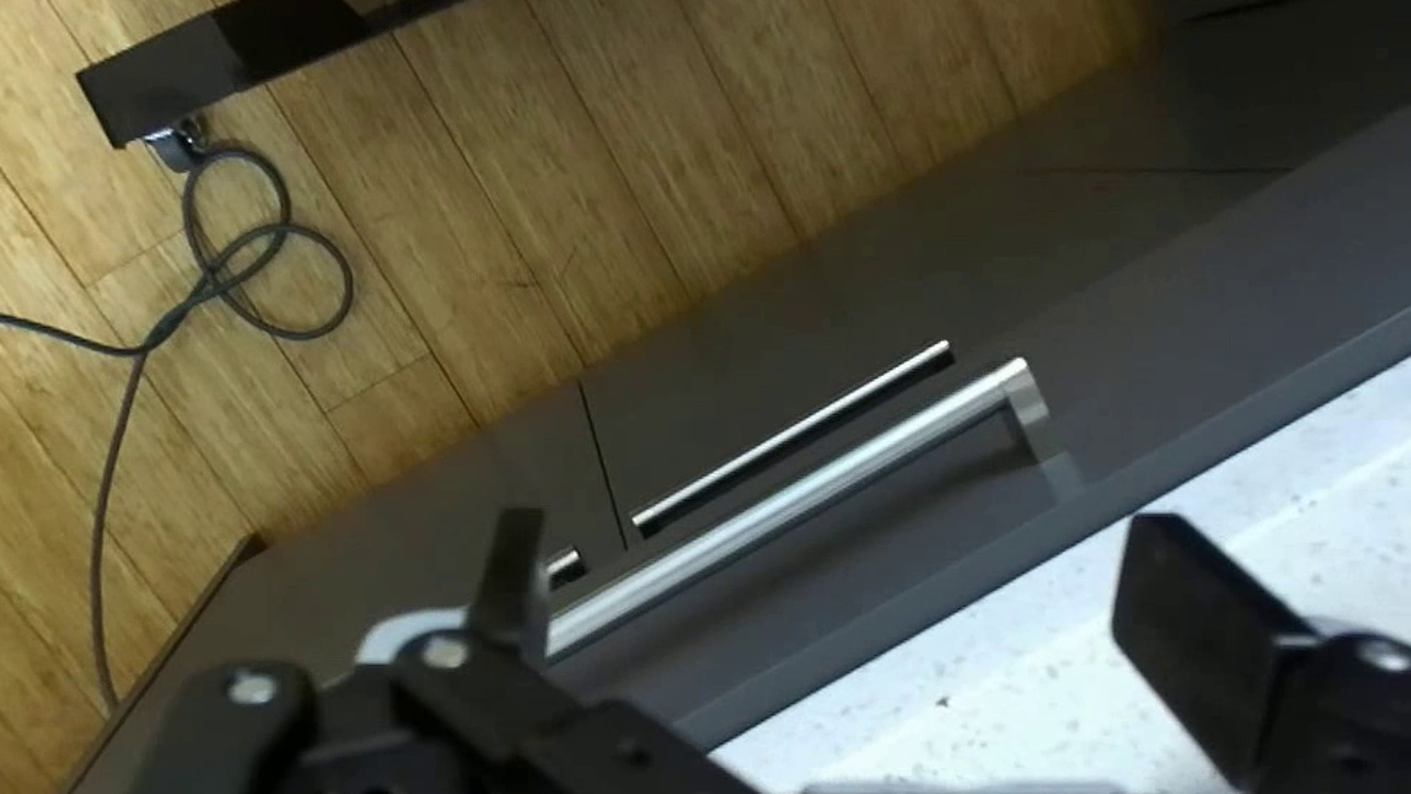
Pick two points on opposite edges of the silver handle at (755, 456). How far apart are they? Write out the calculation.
True size ~ 17.2 cm
Edge pixels: (636, 526), (948, 345)
Apparent size = sqrt((948 - 636)**2 + (526 - 345)**2) = 361 px
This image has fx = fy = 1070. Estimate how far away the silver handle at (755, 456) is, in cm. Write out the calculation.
Depth = focal length * true size / apparent size = 1070 * 17.2 / 361 = 51.0 cm
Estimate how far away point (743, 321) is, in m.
0.90
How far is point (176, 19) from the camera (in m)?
1.07
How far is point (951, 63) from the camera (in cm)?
112.5
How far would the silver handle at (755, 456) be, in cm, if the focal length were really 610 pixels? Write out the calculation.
Depth = focal length * true size / apparent size = 610 * 17.2 / 361 = 29.1 cm
